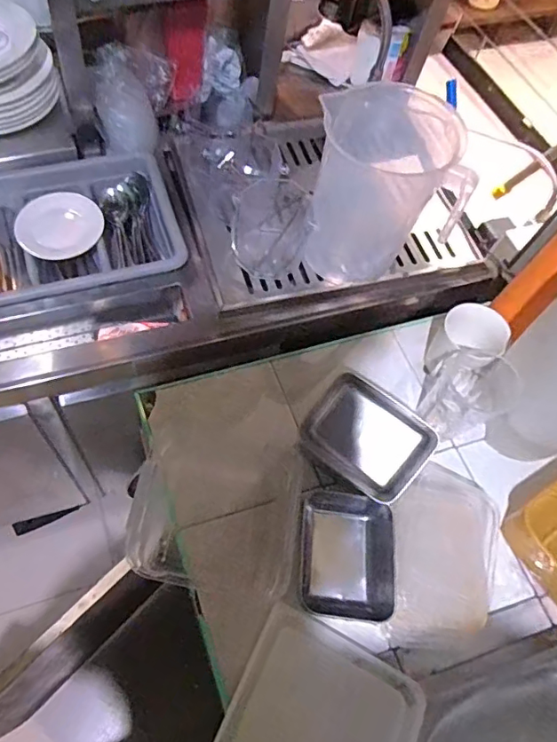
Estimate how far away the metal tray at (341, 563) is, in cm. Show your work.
Opposite edges: (347, 492), (347, 619)
Physical span ~ 15.1 cm
Span in pixels = 619 - 492 = 127 px
Focal length ~ 510 px
Depth = focal length * physical span / span in pixels = 510 * 15.1 / 127 = 60.6 cm
